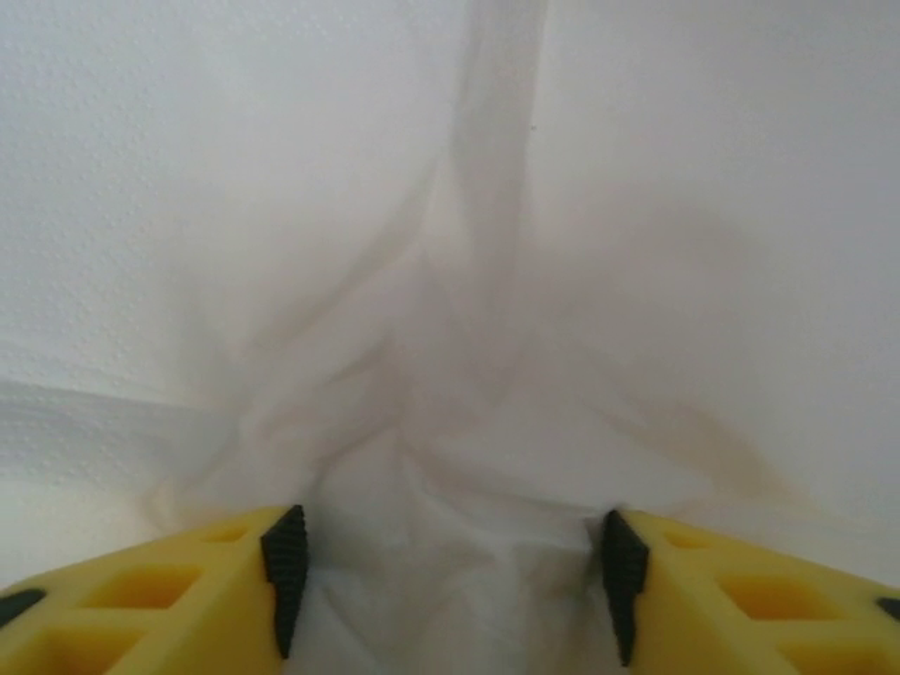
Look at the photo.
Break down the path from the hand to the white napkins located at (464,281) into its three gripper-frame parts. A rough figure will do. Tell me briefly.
The move is 0 cm to the right, 4 cm up and 2 cm forward.
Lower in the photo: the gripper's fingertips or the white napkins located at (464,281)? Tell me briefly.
In the photo, the gripper's fingertips appear lower than the white napkins located at (464,281).
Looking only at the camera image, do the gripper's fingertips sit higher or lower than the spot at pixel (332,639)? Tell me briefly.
In the camera image, the gripper's fingertips appear higher than the spot at pixel (332,639).
